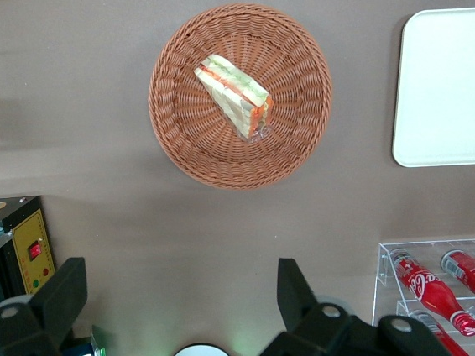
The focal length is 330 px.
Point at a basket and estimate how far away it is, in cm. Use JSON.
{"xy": [181, 146], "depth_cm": 56.2}
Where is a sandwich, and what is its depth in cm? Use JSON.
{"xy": [233, 98], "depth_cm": 46.2}
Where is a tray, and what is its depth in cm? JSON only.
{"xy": [441, 88], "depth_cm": 56.2}
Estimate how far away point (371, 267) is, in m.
0.646
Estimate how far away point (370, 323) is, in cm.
67.6
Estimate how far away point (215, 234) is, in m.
0.632
